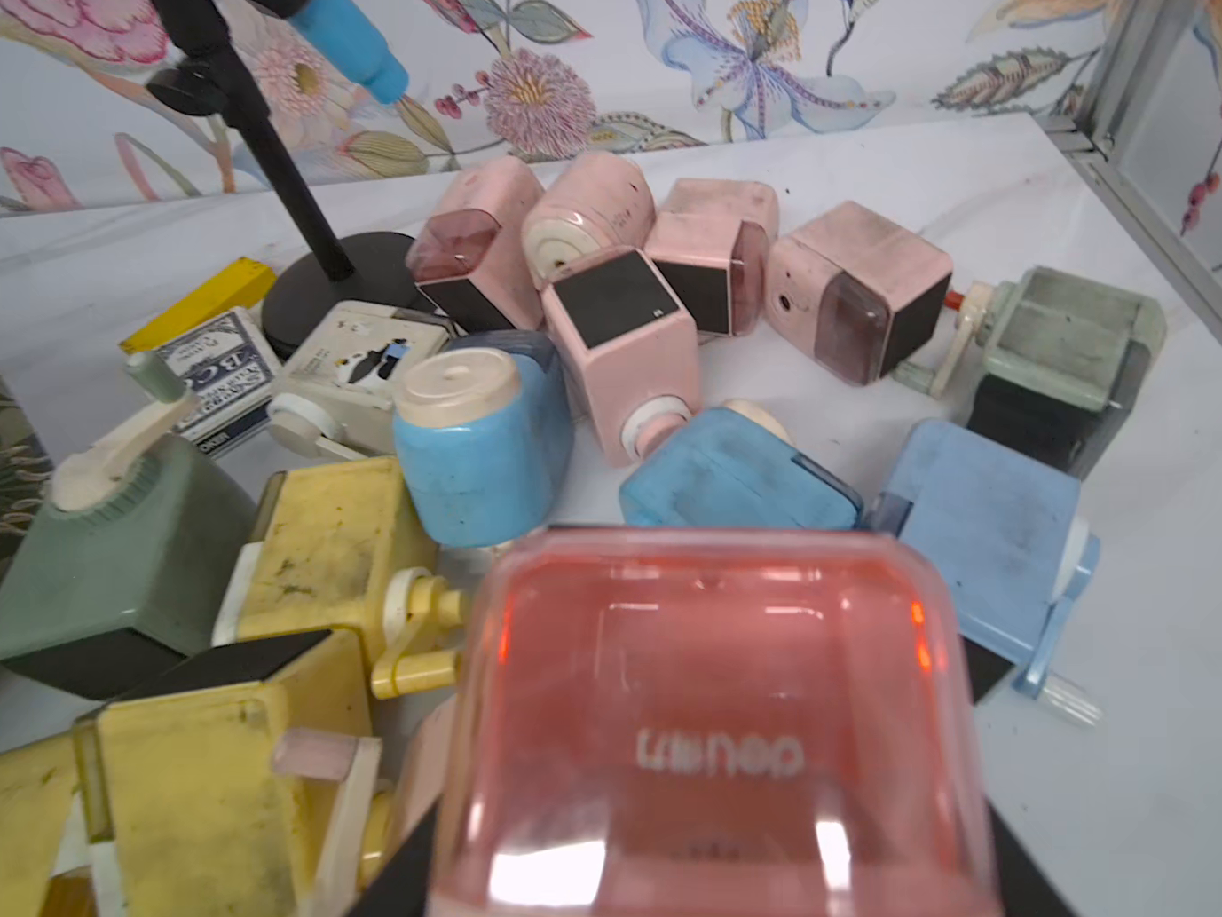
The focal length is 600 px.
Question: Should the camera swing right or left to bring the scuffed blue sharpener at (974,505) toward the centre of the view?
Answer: right

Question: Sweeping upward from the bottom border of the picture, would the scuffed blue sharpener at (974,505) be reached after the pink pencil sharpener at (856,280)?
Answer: no

